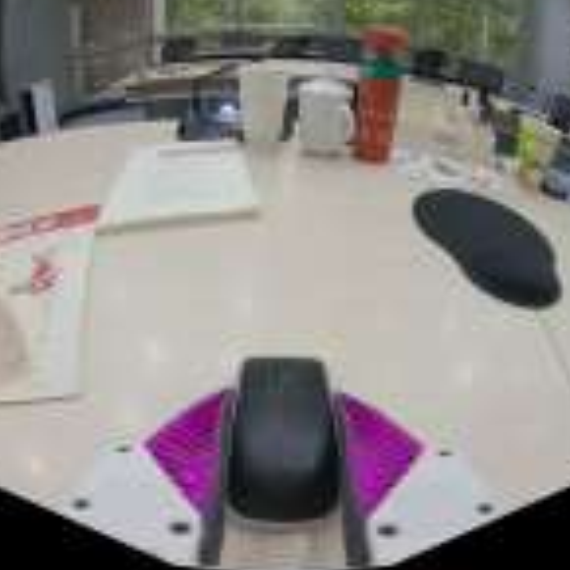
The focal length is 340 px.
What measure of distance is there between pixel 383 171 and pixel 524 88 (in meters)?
4.323

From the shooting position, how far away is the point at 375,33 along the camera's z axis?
0.389 meters

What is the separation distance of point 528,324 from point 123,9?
18.957ft

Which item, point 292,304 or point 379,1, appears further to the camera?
point 379,1

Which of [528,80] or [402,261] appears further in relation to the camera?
[528,80]

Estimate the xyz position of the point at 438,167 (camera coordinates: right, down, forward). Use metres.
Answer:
(0.269, -0.203, 0.535)

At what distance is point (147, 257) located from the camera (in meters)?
0.308

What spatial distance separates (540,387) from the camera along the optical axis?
0.207 meters

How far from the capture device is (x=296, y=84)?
1447 millimetres

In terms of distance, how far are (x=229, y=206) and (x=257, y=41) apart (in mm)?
4175

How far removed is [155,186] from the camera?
40.1 centimetres

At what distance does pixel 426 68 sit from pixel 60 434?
3.338 meters

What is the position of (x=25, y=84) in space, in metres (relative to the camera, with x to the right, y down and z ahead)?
(-3.264, -2.442, 2.742)

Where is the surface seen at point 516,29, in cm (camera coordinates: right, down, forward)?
(374.2, -399.0, 323.9)

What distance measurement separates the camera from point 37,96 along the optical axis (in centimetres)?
273.6

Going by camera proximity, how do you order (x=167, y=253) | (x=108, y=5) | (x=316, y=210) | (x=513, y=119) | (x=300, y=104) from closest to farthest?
(x=167, y=253)
(x=316, y=210)
(x=300, y=104)
(x=513, y=119)
(x=108, y=5)

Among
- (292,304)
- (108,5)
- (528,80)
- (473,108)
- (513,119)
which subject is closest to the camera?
(292,304)

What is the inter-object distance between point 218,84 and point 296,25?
3765 millimetres

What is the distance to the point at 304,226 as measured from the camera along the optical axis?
0.360m

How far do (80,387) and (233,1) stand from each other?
5.427 metres

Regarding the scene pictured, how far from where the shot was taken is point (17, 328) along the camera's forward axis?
224mm

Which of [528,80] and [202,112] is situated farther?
[528,80]

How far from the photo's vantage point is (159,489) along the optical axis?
76 millimetres
